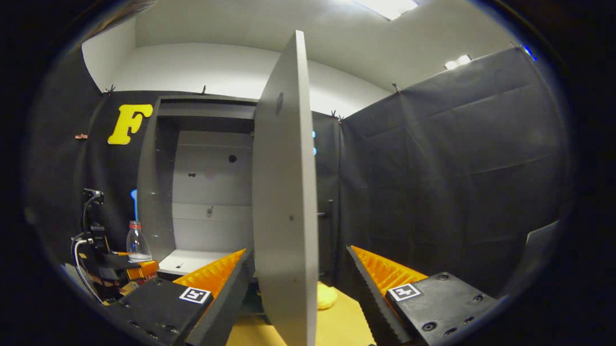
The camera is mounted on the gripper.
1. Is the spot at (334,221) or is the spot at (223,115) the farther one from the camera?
spot at (334,221)
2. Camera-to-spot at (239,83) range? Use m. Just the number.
1.418
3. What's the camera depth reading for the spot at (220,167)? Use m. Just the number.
0.724
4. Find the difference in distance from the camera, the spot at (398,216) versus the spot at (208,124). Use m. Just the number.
0.252
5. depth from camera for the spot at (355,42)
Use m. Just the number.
1.512
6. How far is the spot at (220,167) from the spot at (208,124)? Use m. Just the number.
0.222
